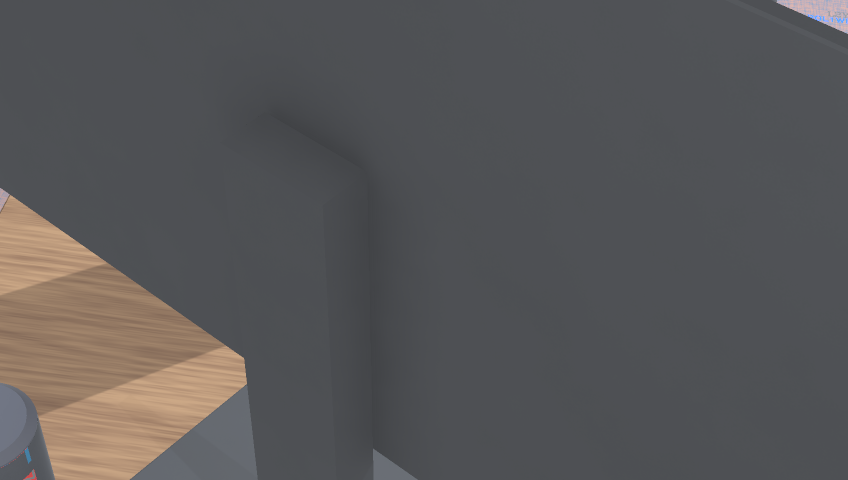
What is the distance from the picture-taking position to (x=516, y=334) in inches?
22.06

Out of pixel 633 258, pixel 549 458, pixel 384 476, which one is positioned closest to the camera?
pixel 633 258

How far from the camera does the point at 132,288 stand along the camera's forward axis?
90.6 centimetres

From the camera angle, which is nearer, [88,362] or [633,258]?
[633,258]

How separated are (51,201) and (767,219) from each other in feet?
1.484

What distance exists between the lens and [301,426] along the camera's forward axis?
0.665m

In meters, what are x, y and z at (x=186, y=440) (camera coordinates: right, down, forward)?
(-0.131, 0.110, 0.810)

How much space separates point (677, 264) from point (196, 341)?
45.6 centimetres

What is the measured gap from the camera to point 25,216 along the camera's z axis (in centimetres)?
95.1

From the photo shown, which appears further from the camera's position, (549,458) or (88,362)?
(88,362)

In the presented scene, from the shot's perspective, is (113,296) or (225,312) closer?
(225,312)

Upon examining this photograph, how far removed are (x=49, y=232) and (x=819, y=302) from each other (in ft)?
2.009

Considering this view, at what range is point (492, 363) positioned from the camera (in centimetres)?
58.2

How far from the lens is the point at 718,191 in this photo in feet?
1.469

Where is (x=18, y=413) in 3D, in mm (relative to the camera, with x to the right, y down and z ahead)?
(-183, 78, 664)

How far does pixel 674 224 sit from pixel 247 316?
23.6 cm

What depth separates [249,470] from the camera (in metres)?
0.796

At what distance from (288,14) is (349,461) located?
0.224 metres

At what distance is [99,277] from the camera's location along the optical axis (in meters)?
0.912

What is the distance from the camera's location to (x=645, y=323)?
0.505 metres

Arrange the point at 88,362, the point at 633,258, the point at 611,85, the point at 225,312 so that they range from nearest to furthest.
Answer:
the point at 611,85 → the point at 633,258 → the point at 225,312 → the point at 88,362

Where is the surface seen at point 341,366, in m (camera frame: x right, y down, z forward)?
(-0.035, 0.054, 0.623)

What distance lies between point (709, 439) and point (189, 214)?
0.918ft
